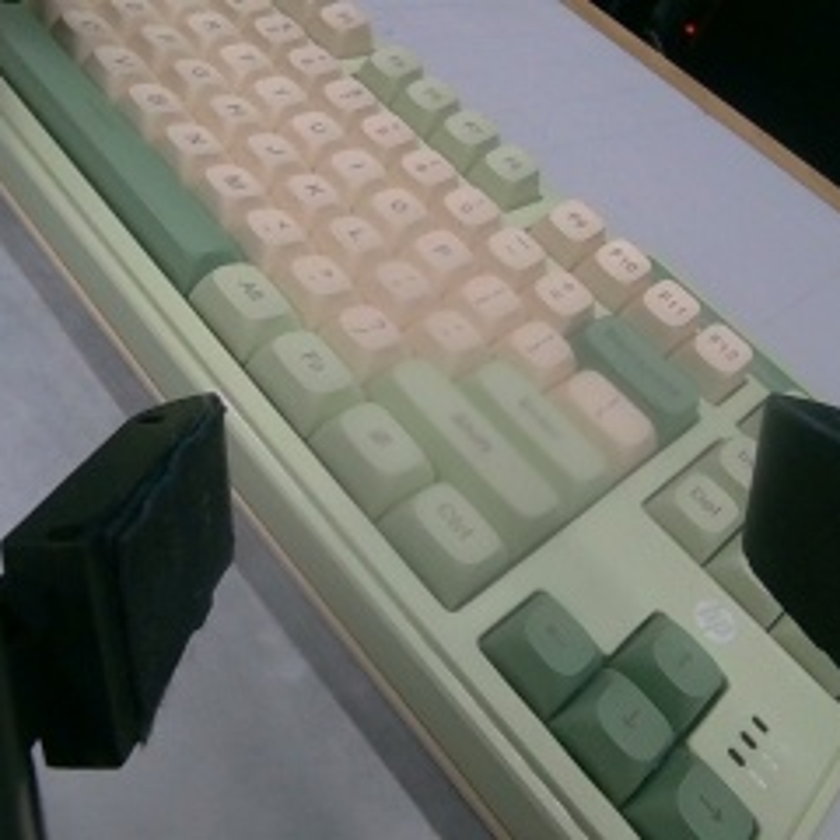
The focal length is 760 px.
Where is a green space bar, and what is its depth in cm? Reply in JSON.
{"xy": [169, 222], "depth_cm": 18.0}
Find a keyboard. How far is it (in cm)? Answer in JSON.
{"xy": [488, 383], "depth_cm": 17.8}
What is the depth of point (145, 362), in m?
0.174
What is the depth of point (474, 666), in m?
0.140
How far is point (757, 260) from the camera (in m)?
0.335
